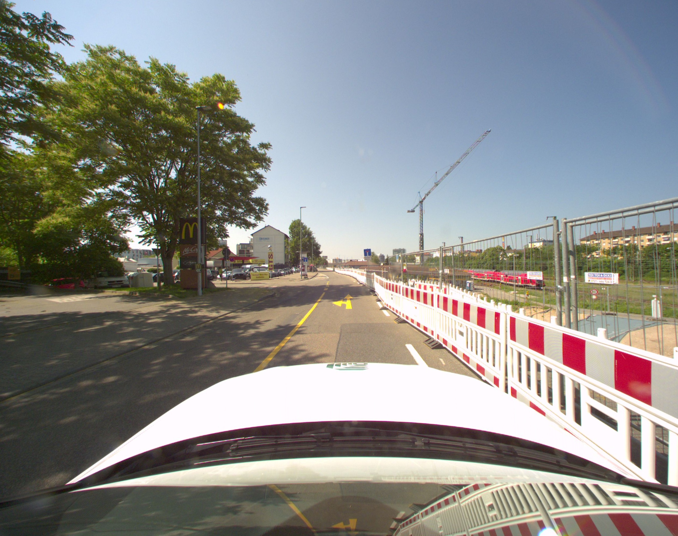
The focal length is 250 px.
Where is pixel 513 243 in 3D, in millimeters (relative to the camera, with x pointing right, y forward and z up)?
(2186, 3277, 289)

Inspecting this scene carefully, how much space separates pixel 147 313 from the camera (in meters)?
9.00

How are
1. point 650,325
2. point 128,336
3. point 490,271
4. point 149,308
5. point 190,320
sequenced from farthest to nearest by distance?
point 650,325
point 149,308
point 190,320
point 128,336
point 490,271

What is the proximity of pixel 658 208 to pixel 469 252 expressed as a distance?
2.65 meters

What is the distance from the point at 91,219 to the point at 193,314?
1091 cm

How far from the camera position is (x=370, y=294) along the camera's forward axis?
13793 millimetres

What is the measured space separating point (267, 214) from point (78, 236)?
42.2 ft

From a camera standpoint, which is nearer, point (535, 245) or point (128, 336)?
point (535, 245)

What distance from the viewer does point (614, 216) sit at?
2252 millimetres

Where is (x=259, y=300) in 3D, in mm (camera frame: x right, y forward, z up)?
(-4351, 13129, -1729)

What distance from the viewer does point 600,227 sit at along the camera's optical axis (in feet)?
7.13

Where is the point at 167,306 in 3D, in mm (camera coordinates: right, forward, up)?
(-7069, 10193, -1598)

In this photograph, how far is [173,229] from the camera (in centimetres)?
1482

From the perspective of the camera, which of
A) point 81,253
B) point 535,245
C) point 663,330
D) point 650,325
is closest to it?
point 535,245

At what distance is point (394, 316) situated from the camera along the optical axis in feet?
25.4

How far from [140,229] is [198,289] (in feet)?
27.7

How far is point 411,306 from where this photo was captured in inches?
251

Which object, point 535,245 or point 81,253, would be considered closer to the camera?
point 535,245

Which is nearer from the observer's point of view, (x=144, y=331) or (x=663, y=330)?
(x=144, y=331)

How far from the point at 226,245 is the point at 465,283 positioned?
57468 millimetres

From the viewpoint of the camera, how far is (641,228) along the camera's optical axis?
206 centimetres

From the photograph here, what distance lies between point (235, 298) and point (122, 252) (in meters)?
15.8

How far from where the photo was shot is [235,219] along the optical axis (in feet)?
58.5
